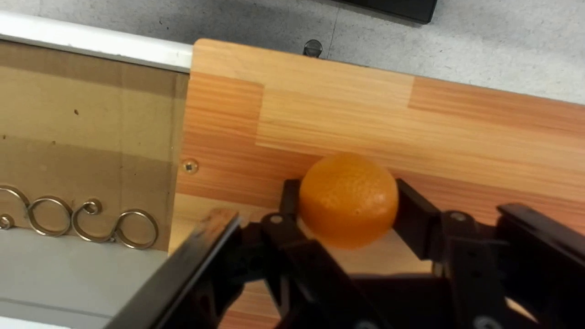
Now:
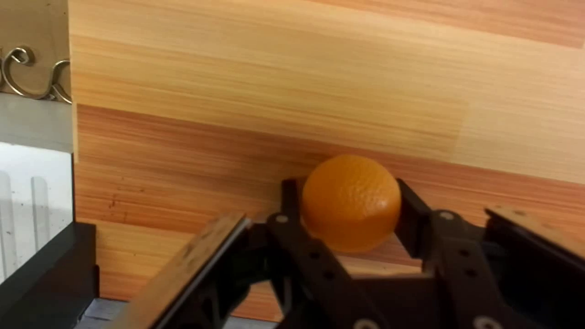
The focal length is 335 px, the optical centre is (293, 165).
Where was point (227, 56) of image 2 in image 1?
hidden
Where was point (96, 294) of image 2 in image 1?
out of view
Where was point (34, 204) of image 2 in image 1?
out of view
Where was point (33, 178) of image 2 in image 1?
out of view
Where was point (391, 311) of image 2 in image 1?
on the gripper
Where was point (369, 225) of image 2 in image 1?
moved
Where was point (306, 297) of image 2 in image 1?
on the gripper
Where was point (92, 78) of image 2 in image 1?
hidden
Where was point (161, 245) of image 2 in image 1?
out of view
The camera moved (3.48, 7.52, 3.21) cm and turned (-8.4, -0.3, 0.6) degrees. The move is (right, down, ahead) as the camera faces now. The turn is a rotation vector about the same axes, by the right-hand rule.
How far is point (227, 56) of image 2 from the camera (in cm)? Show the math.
In image 1: hidden, so can't triangulate
Depth ≈ 15.4 cm
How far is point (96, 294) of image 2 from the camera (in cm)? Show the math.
In image 1: out of view, so can't triangulate
Depth ≈ 19.4 cm
